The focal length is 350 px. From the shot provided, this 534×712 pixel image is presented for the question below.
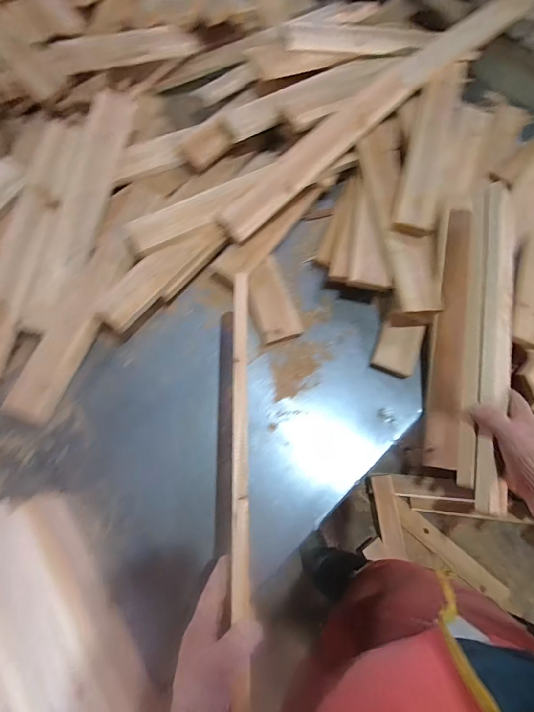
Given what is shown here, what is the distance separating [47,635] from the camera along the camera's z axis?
43.7cm

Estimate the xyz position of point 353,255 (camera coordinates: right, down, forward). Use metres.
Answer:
(0.165, -0.191, 0.663)

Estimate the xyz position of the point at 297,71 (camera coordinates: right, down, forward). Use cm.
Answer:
(6.8, -63.5, 77.3)

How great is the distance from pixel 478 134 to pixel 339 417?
761 mm

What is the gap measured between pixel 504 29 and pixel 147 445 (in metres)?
1.247

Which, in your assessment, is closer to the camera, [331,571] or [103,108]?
[103,108]

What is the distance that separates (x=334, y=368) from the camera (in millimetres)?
639

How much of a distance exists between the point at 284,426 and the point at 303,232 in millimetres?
434

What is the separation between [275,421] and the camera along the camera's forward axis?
0.601 meters

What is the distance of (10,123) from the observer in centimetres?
74.2

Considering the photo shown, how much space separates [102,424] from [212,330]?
24.9 centimetres

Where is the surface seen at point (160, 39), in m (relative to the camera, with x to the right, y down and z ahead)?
(-0.242, -0.717, 0.786)

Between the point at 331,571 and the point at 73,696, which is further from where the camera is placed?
the point at 331,571

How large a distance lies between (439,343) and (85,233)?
26.96 inches

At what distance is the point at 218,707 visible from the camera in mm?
346

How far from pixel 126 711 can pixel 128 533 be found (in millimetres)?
199

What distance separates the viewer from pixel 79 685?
0.419 m

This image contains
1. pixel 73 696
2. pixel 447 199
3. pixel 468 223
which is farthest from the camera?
pixel 447 199

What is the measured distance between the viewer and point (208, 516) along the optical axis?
0.548 m

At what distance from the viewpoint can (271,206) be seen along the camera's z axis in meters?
0.658

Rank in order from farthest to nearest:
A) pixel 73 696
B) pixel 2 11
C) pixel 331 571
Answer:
1. pixel 331 571
2. pixel 2 11
3. pixel 73 696

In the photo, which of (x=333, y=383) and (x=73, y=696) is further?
(x=333, y=383)

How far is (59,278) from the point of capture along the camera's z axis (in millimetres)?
640
